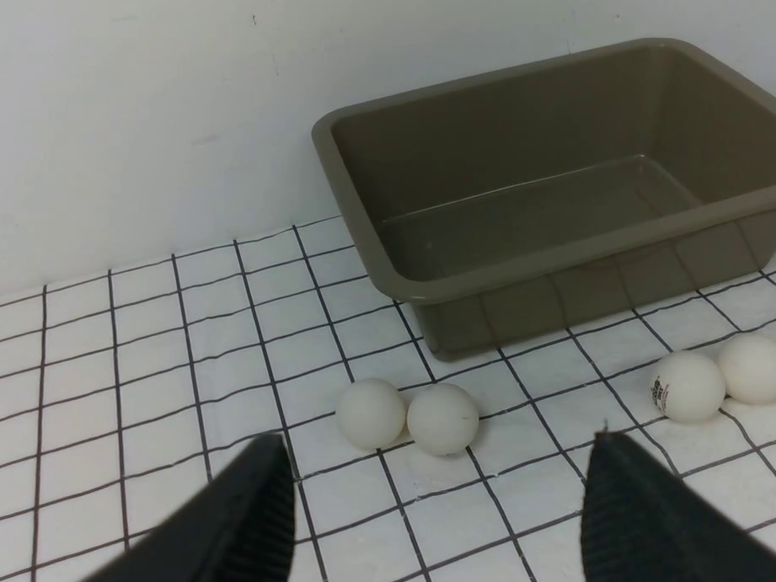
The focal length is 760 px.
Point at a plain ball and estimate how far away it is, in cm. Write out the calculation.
Location: (442, 412)
Edges: (414, 440), (473, 400)
Span in pixels = sqrt((473 - 414)^2 + (440 - 400)^2) = 71 px
Real span: about 4.0 cm
Distance from the camera = focal length * real span / span in pixels = 760 * 4.0 / 71 = 42.8 cm
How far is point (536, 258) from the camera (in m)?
0.422
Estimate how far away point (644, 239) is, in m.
0.429
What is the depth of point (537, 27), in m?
0.573
